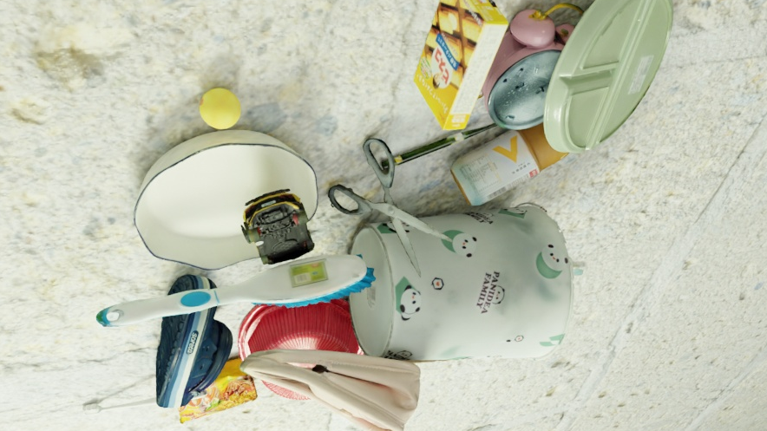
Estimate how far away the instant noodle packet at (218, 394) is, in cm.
122.3
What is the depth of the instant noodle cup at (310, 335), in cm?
116.1
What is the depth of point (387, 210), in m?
0.956
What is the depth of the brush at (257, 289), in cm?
95.4
